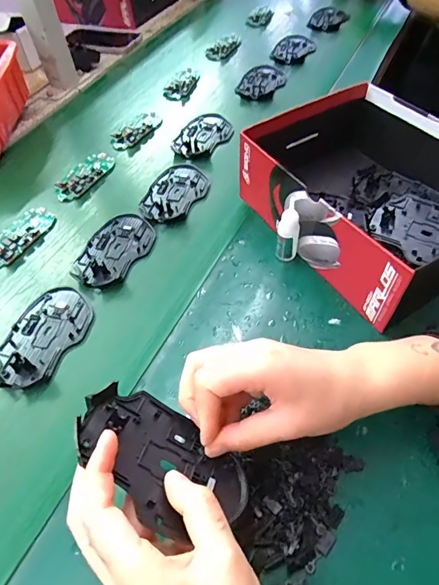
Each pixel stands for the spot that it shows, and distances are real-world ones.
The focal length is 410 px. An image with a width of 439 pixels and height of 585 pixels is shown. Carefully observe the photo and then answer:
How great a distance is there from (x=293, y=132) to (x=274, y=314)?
9.26 inches

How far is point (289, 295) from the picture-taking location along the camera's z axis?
0.41 m

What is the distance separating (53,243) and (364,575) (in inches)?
17.43

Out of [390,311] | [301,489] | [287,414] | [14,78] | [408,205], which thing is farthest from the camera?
[14,78]

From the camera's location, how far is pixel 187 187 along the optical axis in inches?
20.95

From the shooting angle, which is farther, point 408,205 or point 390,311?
point 408,205

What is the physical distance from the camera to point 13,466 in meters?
0.33

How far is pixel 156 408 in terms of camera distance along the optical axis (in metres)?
0.28

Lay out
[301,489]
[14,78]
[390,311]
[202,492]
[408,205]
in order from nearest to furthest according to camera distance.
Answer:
1. [202,492]
2. [301,489]
3. [390,311]
4. [408,205]
5. [14,78]

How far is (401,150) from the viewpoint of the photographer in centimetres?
48.0

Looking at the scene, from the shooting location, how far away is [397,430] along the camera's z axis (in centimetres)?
31.9

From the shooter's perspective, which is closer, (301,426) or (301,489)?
(301,426)

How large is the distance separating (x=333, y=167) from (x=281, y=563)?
0.41m

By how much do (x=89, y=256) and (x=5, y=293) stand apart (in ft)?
0.32

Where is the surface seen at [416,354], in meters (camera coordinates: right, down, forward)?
(0.141, 0.044, 0.290)

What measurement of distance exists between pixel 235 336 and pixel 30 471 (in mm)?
205

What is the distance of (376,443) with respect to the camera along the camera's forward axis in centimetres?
31.9

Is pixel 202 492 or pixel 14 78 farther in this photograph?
pixel 14 78

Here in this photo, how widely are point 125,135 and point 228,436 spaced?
1.588 ft

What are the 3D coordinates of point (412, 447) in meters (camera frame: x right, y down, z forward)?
(0.149, 0.120, 0.314)

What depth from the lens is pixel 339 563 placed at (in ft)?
0.90

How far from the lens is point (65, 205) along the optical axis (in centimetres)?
53.1

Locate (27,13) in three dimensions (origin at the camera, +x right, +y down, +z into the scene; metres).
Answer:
(-0.289, -0.422, 0.613)
